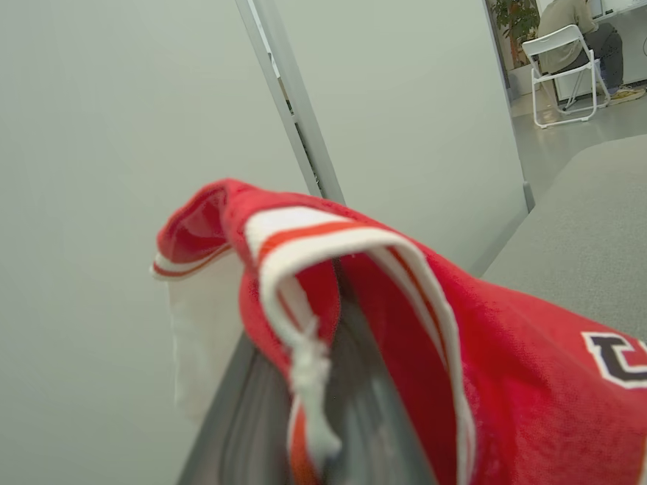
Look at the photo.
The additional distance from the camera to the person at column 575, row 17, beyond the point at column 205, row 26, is 2.1 m.
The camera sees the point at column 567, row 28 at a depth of 2.6 m.
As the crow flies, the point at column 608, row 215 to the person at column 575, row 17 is 2.9 m.
